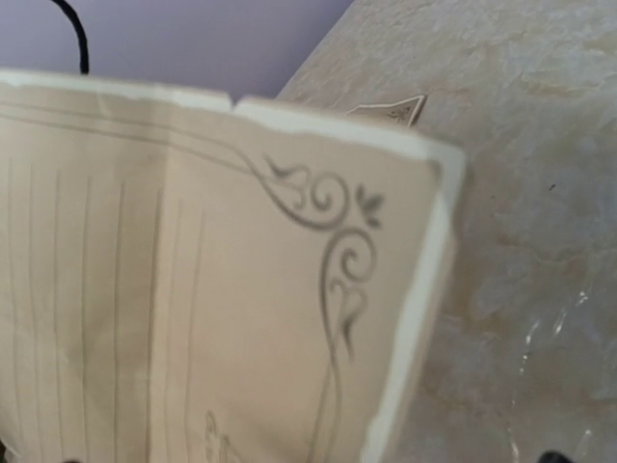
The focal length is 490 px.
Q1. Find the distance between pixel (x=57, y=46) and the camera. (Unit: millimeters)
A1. Approx. 672 mm

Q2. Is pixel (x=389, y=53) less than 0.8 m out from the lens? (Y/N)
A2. Y

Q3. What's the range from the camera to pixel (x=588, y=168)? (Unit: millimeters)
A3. Approx. 288 mm

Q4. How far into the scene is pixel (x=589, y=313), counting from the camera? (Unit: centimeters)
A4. Approx. 24.2 cm

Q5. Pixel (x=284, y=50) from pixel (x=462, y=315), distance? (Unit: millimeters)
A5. Approx. 627 mm

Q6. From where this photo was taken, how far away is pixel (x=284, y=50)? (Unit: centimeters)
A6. Approx. 80.2 cm

